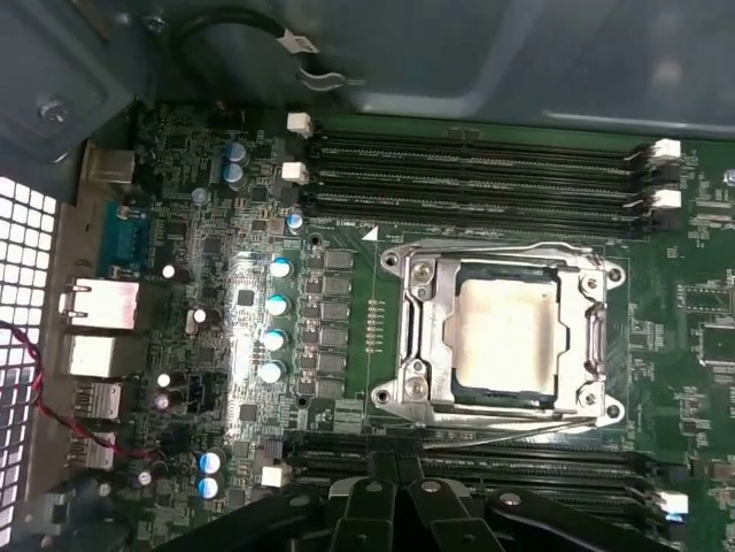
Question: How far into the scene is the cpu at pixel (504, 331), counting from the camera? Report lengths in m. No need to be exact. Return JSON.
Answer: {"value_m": 0.18}

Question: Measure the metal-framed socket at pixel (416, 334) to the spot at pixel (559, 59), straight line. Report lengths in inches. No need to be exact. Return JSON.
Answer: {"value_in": 4}

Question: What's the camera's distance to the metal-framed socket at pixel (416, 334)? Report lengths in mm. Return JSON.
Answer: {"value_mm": 184}

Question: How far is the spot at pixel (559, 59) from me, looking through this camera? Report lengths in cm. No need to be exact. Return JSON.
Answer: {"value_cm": 15}

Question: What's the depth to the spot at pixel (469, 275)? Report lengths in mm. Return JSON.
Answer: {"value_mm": 188}

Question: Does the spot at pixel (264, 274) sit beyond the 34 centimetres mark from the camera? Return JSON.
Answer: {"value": false}

